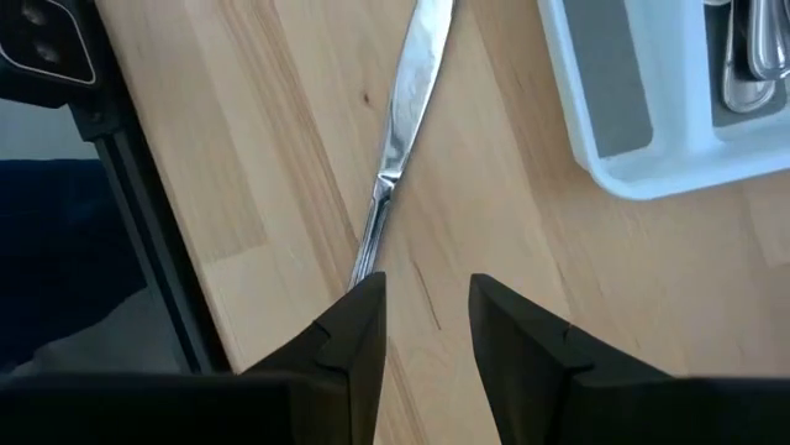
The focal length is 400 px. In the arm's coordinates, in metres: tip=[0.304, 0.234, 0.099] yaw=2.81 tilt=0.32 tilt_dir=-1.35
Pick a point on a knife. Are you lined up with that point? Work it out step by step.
Knife: pixel (398, 147)
Spot straight below the gripper: (447, 241)
Offset right in the picture ≈ -0.026 m
Offset up in the picture ≈ 0.048 m
Picture right, in the arm's axes = (cos(yaw), sin(yaw)) = (cos(2.81), sin(2.81)) = (-0.946, 0.326)
Picture up, in the arm's axes = (-sin(yaw), cos(yaw)) = (-0.326, -0.946)
Move = offset right × picture right + offset up × picture up = -0.026 × (-0.946, 0.326) + 0.048 × (-0.326, -0.946) = (0.009, -0.054) m
Goal = tip + move = (0.304, 0.234) + (0.009, -0.054) = (0.313, 0.180) m
Distance to move = √(0.009² + (-0.054)²) = 0.055 m
Lined up (within 0.02 m)? 0.055 ≥ 0.02, so no
